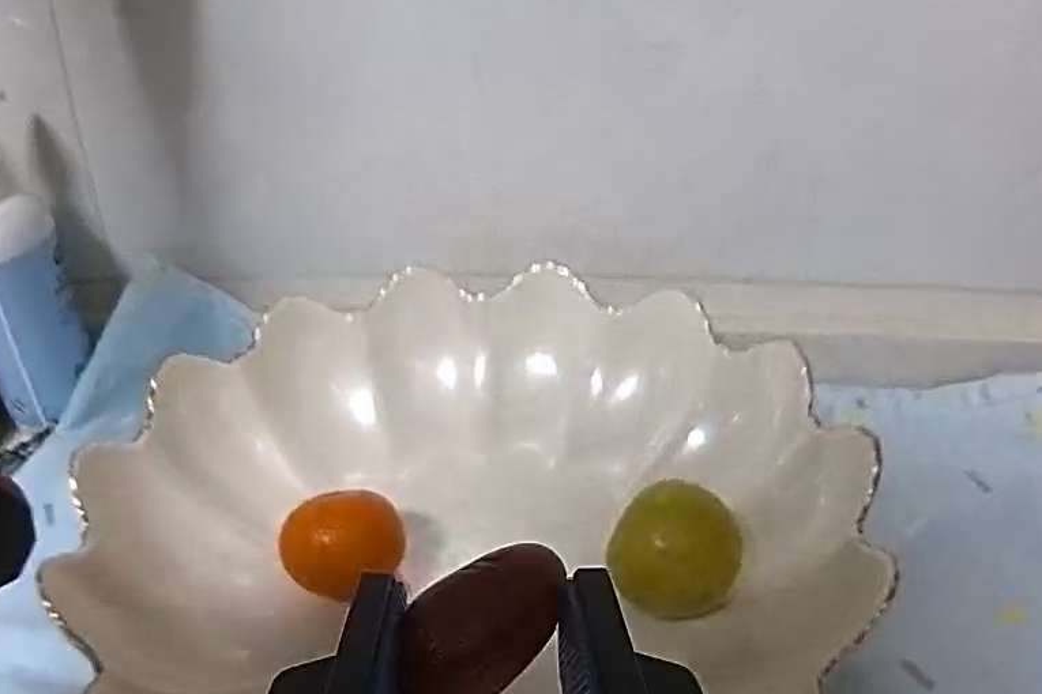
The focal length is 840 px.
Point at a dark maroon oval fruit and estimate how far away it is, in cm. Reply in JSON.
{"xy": [473, 625], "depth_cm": 11.6}
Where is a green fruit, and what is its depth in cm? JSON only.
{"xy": [677, 539], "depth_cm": 27.3}
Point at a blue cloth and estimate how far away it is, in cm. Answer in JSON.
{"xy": [1033, 663], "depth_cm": 25.4}
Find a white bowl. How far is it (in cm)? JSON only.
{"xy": [511, 417], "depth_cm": 38.1}
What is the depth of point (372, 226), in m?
0.407
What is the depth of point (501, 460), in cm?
37.3
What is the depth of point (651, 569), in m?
0.275
